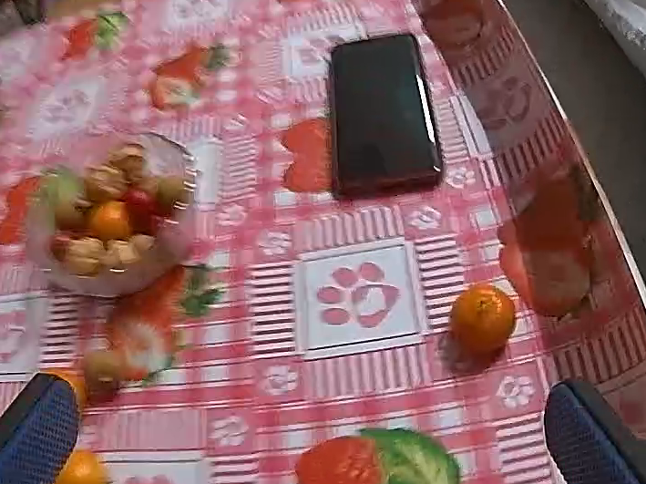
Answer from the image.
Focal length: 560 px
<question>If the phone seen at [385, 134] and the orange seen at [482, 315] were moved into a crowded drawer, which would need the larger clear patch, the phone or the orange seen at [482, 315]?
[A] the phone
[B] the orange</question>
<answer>[A]</answer>
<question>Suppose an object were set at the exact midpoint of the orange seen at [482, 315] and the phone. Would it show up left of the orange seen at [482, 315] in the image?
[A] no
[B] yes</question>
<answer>[B]</answer>
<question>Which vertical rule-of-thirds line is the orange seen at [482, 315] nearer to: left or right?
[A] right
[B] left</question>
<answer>[A]</answer>
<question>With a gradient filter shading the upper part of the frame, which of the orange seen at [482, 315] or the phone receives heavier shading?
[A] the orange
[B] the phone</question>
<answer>[B]</answer>
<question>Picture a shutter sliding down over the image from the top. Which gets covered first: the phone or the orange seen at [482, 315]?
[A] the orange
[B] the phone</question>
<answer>[B]</answer>
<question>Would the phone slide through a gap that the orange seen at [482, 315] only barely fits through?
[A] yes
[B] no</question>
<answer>[B]</answer>
